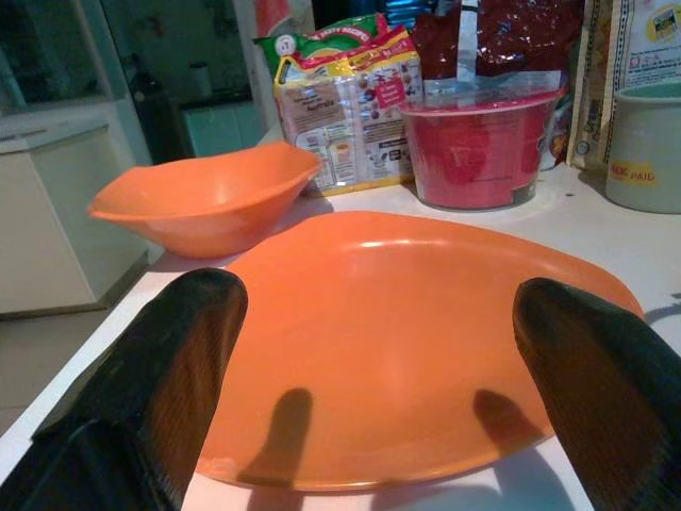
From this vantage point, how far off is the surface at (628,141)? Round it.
0.32 m.

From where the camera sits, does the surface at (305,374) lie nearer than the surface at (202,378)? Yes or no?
No.

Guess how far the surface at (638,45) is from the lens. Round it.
0.34 m.

